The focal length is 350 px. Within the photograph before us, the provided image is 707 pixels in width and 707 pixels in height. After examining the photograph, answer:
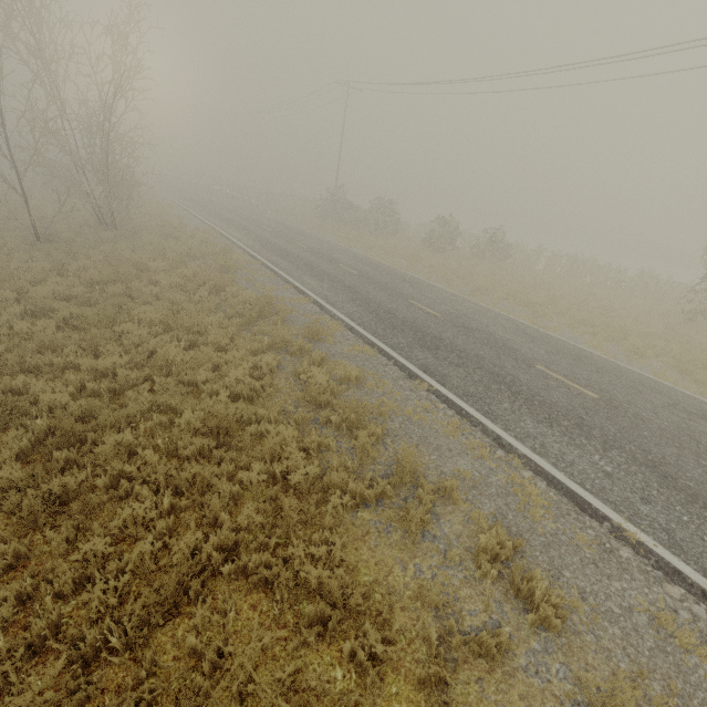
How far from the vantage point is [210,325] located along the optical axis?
10.6 meters

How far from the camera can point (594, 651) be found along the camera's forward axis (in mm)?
4153

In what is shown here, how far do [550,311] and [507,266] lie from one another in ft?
32.1

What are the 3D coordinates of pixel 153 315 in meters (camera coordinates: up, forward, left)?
(1.07, 9.96, 5.64)

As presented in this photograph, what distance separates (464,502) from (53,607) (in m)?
5.57

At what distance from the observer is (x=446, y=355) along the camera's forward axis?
10411 millimetres

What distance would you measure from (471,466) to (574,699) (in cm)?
332

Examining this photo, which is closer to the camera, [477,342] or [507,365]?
[507,365]

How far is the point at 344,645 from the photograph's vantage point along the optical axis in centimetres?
382

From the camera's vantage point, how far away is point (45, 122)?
14685 mm

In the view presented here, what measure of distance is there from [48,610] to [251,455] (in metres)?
3.10

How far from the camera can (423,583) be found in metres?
4.65

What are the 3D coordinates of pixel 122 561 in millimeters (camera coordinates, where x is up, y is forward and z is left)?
(-2474, 4215, 2753)

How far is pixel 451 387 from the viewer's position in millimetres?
8881

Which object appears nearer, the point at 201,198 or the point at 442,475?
the point at 442,475

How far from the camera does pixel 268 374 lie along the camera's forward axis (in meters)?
8.63

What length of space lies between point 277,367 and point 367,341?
316cm

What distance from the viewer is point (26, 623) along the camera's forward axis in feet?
12.4

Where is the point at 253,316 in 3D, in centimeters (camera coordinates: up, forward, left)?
(114, 1095, 308)

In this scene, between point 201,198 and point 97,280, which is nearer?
point 97,280

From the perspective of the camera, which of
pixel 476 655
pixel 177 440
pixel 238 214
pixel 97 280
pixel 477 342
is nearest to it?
pixel 476 655

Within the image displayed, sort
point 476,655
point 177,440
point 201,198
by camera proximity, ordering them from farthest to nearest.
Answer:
1. point 201,198
2. point 177,440
3. point 476,655
